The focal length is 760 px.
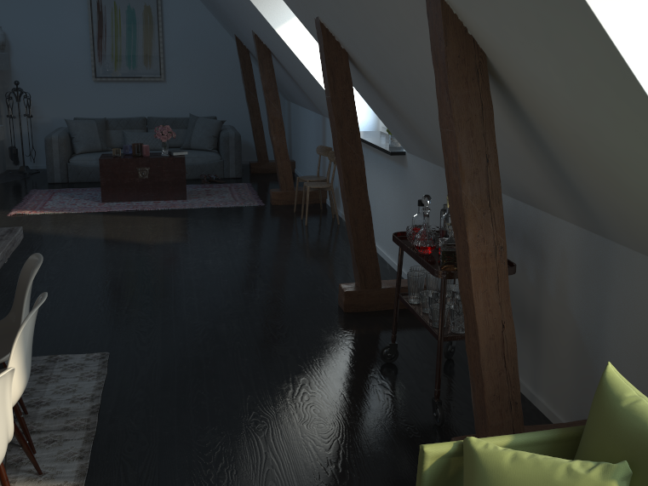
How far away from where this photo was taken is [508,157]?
3.27 metres

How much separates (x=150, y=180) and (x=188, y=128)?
1948 millimetres

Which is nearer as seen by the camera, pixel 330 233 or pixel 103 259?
pixel 103 259

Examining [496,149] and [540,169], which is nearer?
[496,149]

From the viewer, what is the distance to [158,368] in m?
4.09

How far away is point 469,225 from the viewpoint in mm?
2678

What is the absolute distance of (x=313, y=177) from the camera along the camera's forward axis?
309 inches

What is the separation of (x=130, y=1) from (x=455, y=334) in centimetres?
857

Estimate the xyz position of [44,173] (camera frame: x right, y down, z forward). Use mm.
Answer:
(-3787, -952, 10409)

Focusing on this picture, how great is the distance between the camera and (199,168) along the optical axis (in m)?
9.91

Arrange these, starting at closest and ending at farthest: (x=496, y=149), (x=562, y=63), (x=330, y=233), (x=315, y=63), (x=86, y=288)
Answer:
(x=562, y=63)
(x=496, y=149)
(x=86, y=288)
(x=315, y=63)
(x=330, y=233)

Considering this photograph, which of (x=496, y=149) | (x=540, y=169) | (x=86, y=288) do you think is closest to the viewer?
(x=496, y=149)

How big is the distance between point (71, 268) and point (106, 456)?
9.82 feet

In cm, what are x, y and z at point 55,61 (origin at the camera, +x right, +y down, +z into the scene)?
(-367, -249, 1046)

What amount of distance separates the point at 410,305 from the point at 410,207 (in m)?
1.75

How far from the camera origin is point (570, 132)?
7.95 feet

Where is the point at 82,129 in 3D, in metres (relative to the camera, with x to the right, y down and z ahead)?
(-3.11, -1.46, 9.85)

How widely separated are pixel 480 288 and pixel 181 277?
339cm

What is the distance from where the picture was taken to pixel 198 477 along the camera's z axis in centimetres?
306

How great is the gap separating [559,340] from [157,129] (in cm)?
615

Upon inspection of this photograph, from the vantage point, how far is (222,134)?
32.6 feet

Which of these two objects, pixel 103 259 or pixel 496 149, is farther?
pixel 103 259

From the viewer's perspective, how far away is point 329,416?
355cm
